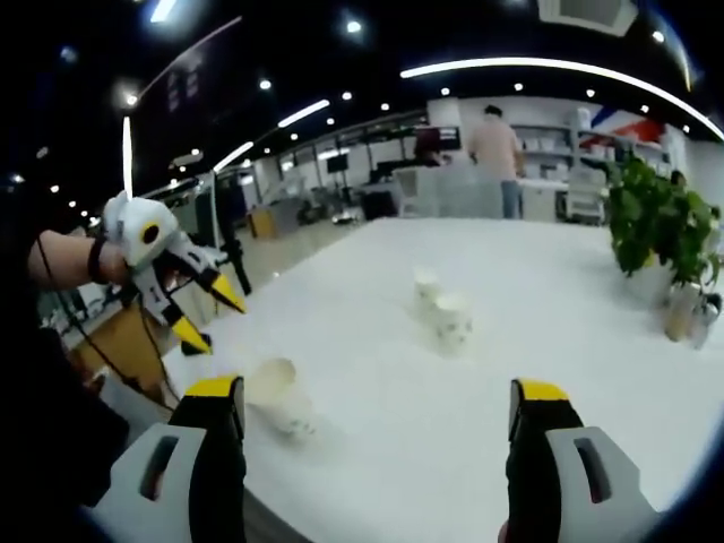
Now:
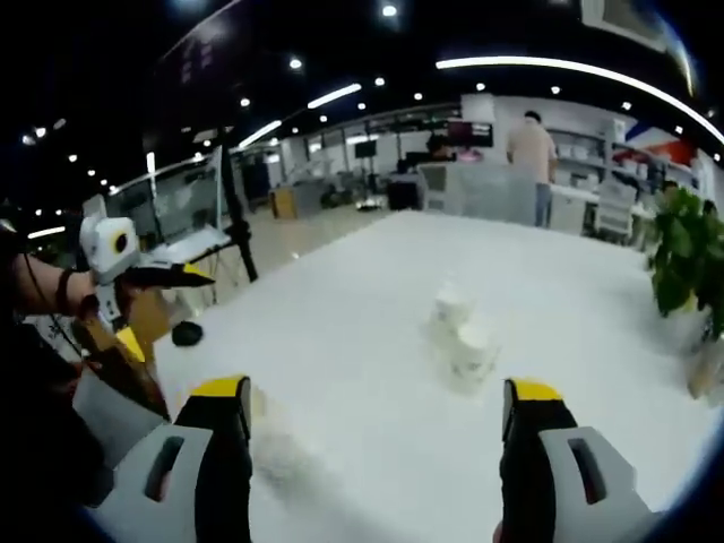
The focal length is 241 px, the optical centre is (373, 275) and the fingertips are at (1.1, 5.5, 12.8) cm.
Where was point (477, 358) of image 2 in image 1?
[454, 318]
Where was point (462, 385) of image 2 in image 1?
[446, 348]
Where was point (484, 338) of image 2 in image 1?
[458, 304]
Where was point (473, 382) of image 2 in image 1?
[455, 343]
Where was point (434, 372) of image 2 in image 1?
[422, 343]
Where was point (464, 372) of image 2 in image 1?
[446, 334]
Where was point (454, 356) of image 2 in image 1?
[437, 325]
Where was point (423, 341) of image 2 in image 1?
[408, 323]
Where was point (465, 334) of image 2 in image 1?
[442, 302]
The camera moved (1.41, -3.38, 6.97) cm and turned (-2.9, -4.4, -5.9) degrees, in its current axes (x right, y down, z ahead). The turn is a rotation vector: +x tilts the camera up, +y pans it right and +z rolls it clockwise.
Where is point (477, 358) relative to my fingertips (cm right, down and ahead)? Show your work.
Same point in image 1: (454, 318)
Lens distortion: too large to triangulate
Estimated depth ~ 24.2 cm
Right of the camera ~ 11.7 cm
Down from the camera ~ 9.3 cm
From the fingertips = (right, down, depth) - fingertips = (11.7, 9.3, 24.2) - (1.1, 5.5, 12.8) = (10.6, 3.8, 11.4) cm
Between the fingers? no
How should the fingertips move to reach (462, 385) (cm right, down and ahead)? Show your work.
Same point in image 1: (446, 348)
Lens distortion: too large to triangulate
Estimated depth ~ 26.8 cm
Right of the camera ~ 11.2 cm
Down from the camera ~ 13.9 cm
From the fingertips = (right, down, depth) - fingertips = (11.2, 13.9, 26.8) - (1.1, 5.5, 12.8) = (10.1, 8.4, 14.0) cm
Between the fingers? no
